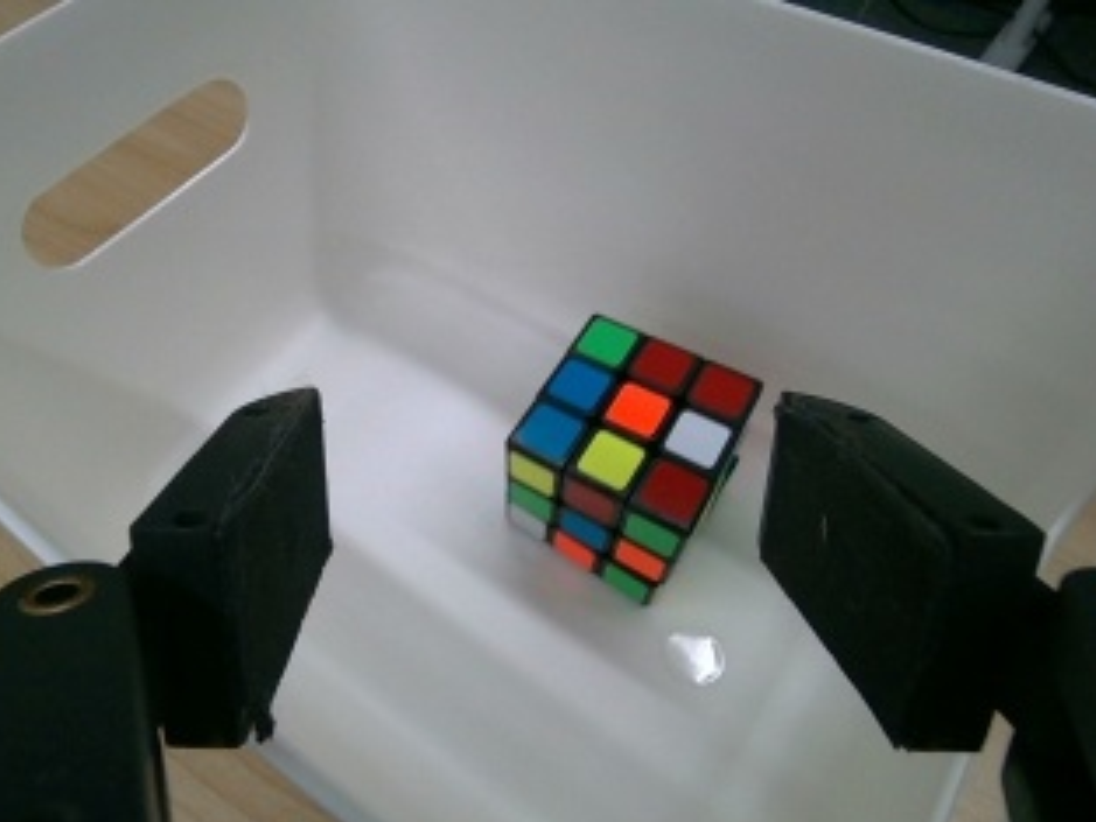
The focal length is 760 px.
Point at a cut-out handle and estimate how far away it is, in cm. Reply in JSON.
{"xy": [145, 166], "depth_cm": 38.7}
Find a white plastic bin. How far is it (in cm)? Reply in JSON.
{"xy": [912, 232], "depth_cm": 18.9}
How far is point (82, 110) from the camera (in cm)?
20.5
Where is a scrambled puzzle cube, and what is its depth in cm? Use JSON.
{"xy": [625, 442], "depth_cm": 21.3}
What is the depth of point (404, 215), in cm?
29.7
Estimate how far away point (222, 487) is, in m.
0.08
